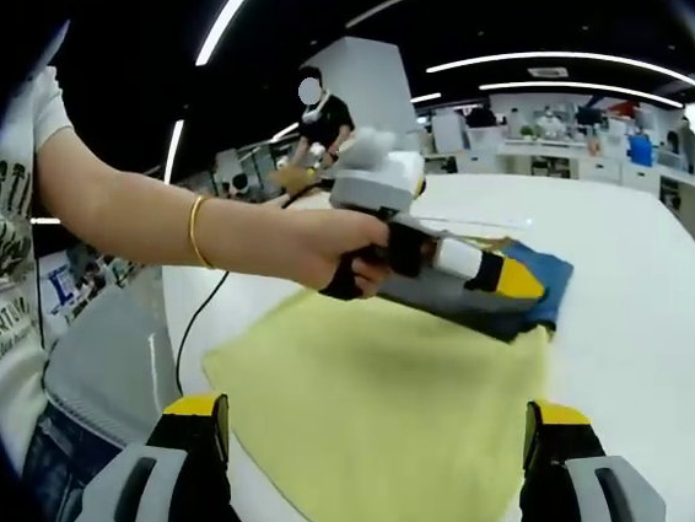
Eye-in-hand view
**Question:** Could you estimate how far the point at (469, 405) is from the camera, in cm?
**Answer:** roughly 15.8 cm

**Question:** depth check: the point at (343, 163) vs the point at (459, 326), which is farther
**Answer:** the point at (459, 326)

**Question:** I'd like the distance from the camera to the point at (434, 232). (Unit: cm)
**Answer:** roughly 17.9 cm

**Question:** Would you say the point at (163, 175) or the point at (442, 251) is farther from the camera?
**Answer:** the point at (163, 175)

**Question:** how about the point at (306, 471), is it farther than 30 cm from the camera
True or false?
**Answer:** false

